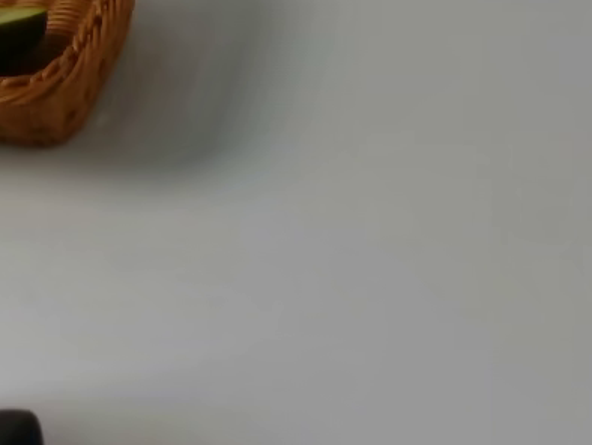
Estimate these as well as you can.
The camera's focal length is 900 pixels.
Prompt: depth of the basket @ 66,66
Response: 0.479 m, roughly.

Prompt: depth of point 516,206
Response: 0.486 m, roughly.

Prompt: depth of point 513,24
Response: 0.587 m, roughly.

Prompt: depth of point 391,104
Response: 0.544 m, roughly.

